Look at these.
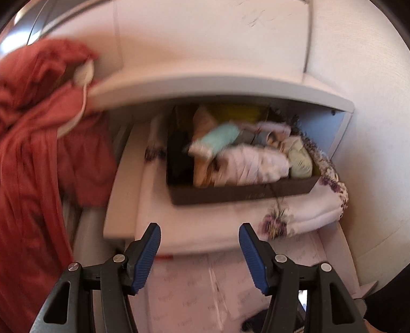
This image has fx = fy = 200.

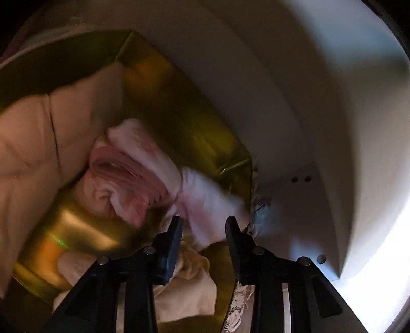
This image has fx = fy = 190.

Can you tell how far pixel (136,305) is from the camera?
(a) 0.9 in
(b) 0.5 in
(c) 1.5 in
c

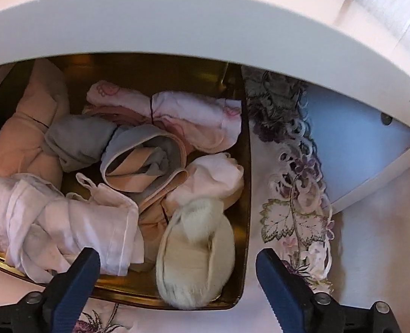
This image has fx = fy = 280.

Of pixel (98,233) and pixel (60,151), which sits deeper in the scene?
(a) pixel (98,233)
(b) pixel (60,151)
b

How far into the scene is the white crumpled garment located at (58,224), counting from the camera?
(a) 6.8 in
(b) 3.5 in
a

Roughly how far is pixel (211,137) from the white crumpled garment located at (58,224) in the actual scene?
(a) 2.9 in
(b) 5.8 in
b

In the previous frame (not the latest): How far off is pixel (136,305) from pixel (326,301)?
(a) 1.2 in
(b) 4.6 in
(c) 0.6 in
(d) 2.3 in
d

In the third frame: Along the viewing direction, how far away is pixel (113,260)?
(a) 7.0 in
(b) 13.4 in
a

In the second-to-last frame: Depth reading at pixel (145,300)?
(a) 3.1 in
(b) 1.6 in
b

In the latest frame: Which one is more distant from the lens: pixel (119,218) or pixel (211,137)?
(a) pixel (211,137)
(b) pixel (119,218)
a

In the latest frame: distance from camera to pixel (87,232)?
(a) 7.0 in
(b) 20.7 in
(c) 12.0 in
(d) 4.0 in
a

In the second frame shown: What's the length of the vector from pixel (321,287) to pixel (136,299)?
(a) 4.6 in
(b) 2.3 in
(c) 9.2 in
b

